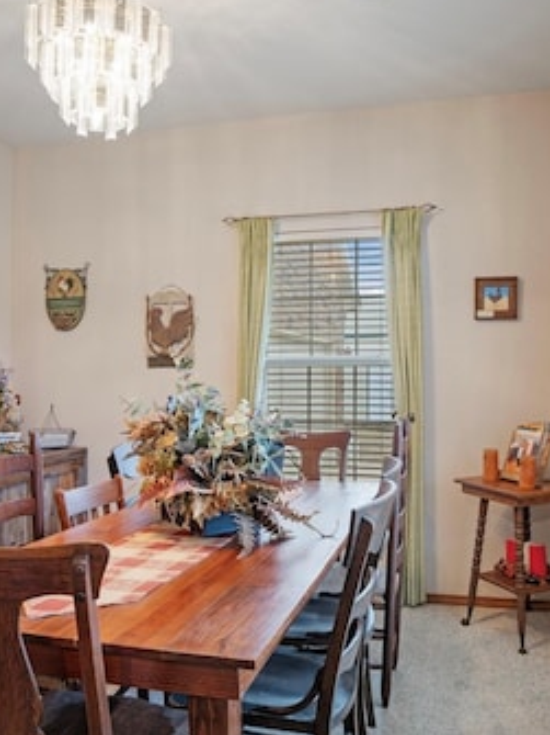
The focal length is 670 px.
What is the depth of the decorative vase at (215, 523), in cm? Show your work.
Opposite edges: (196, 531), (239, 524)
Real size ≈ 14.2 cm
Apparent size = √((239 - 196)² + (531 - 524)²) = 44 px
Distance from the camera = focal length × real size / apparent size = 670 × 14.2 / 44 = 216.2 cm
